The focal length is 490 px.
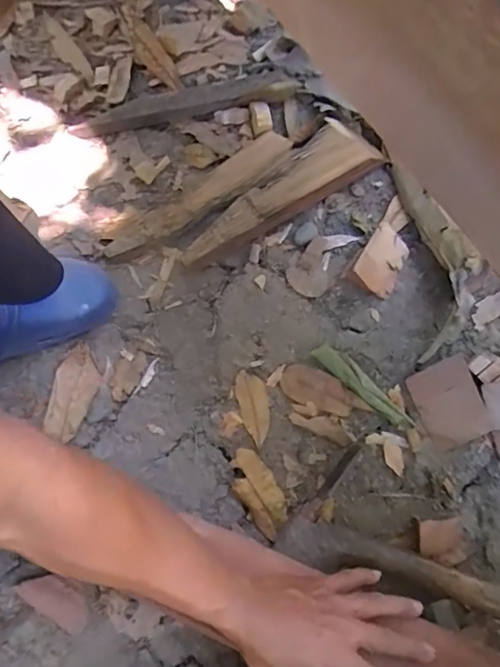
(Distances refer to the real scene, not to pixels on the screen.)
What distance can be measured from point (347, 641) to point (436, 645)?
0.100 m

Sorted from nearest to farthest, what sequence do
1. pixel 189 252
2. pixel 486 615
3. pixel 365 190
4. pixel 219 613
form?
pixel 219 613 < pixel 486 615 < pixel 189 252 < pixel 365 190

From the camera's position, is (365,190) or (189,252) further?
(365,190)

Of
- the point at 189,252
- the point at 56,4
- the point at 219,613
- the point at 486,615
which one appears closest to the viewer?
the point at 219,613

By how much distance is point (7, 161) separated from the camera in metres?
0.723

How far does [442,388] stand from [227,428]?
265mm

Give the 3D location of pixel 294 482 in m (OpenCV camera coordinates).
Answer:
(0.053, 0.174, 0.575)

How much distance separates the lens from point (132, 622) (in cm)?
52.0

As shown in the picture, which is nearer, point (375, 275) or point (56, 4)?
point (375, 275)

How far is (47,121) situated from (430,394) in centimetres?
68.7

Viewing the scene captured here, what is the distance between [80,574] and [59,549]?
0.026 meters

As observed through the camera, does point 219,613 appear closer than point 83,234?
Yes

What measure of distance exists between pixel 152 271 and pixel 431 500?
17.88 inches

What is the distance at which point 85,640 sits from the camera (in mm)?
515

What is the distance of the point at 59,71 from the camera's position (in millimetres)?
786

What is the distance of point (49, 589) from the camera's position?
522 millimetres

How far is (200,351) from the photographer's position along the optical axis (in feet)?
2.080

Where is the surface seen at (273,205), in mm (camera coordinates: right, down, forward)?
(33, -175, 673)

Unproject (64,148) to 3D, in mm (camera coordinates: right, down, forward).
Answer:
(-272, -272, 722)

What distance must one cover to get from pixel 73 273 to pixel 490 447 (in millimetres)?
557

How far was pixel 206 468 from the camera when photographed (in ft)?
1.898

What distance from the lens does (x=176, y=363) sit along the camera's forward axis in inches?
24.65

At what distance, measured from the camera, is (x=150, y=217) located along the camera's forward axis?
0.680 metres
